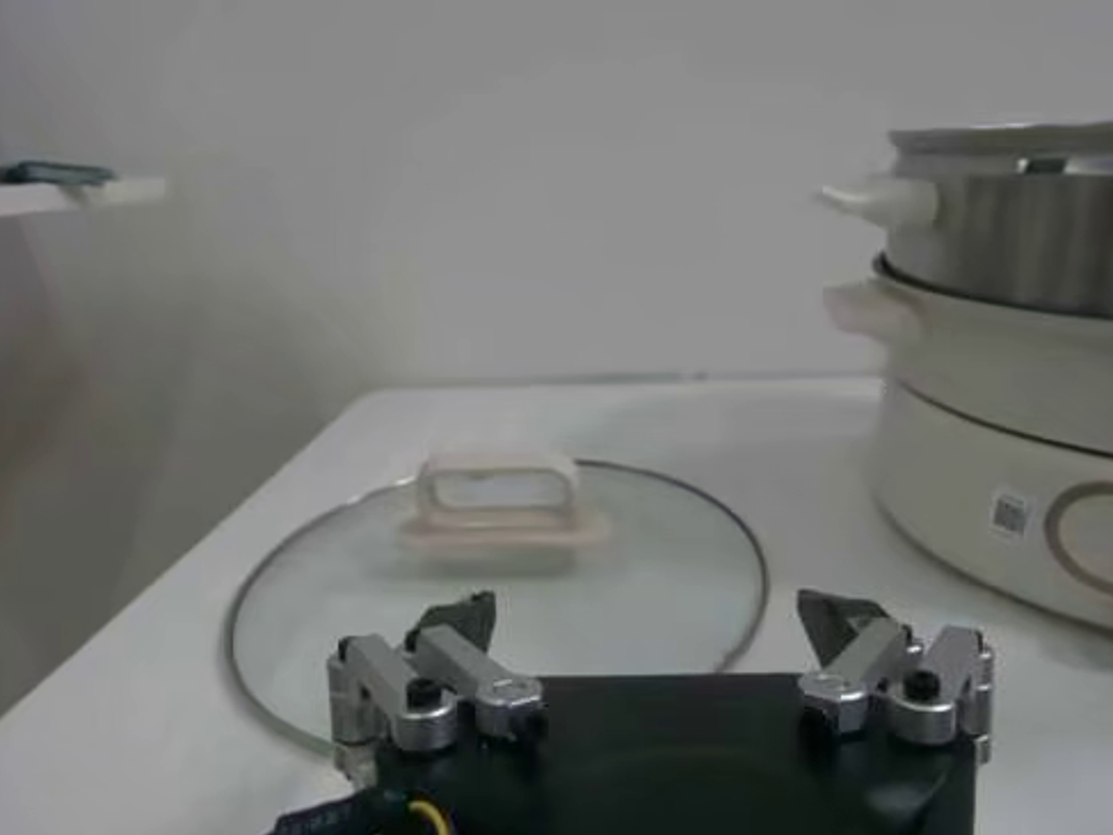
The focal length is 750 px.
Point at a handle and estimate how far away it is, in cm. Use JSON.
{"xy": [890, 200], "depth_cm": 36.6}
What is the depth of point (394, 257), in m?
0.71
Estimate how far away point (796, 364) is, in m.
0.73
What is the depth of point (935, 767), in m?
0.14
